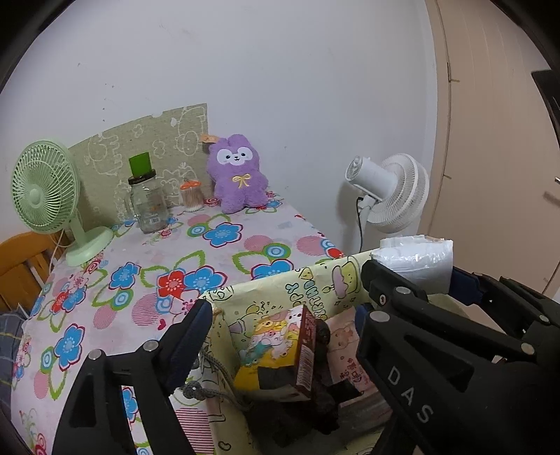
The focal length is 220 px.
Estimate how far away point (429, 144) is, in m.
0.83
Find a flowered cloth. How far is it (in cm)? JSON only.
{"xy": [115, 302], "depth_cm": 26.9}
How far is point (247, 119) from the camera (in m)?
0.54
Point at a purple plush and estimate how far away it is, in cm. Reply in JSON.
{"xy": [232, 166], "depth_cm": 48.9}
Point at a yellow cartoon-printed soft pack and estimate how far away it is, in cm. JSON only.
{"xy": [277, 361], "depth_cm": 12.3}
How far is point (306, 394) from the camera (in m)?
0.11
